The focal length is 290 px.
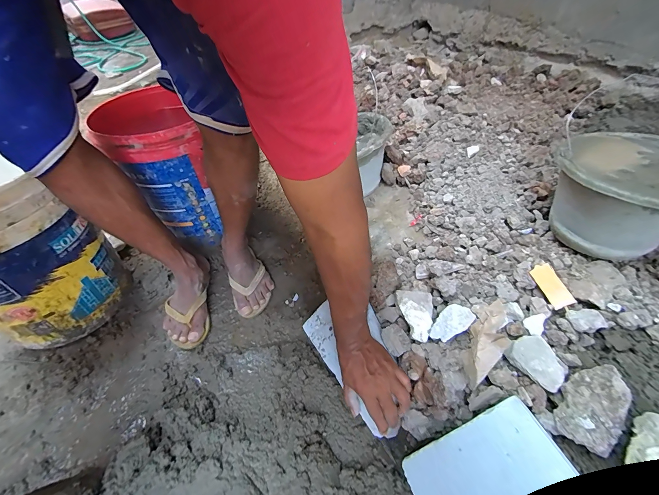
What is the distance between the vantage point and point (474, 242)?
0.60 metres

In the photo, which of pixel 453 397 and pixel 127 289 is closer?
pixel 453 397

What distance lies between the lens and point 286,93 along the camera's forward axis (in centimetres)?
20.5

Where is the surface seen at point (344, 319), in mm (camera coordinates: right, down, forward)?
(23, 112, 454)

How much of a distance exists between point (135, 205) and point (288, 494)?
55.8cm

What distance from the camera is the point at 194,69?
40.2cm

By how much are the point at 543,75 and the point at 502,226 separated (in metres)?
0.97

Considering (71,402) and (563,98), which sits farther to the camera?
(563,98)

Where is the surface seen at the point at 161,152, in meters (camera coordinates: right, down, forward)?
(-0.354, -0.199, 0.617)

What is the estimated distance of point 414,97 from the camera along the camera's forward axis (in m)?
1.04

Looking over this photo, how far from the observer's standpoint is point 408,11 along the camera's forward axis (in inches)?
65.65

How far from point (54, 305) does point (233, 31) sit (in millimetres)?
715

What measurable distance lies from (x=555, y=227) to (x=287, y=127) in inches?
22.97

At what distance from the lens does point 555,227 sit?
1.856 ft

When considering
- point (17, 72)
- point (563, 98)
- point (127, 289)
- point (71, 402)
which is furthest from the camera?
point (563, 98)

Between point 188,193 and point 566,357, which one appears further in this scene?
point 188,193

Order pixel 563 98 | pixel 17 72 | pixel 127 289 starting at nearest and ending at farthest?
pixel 17 72 < pixel 127 289 < pixel 563 98

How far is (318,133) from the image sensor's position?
0.23m

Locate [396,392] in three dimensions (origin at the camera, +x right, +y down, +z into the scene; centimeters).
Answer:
(10.6, 22.8, 46.1)

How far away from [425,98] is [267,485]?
1.12 metres

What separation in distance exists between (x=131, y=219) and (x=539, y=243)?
2.622 ft

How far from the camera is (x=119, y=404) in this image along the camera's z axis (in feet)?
1.95

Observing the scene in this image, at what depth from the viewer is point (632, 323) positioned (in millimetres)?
446
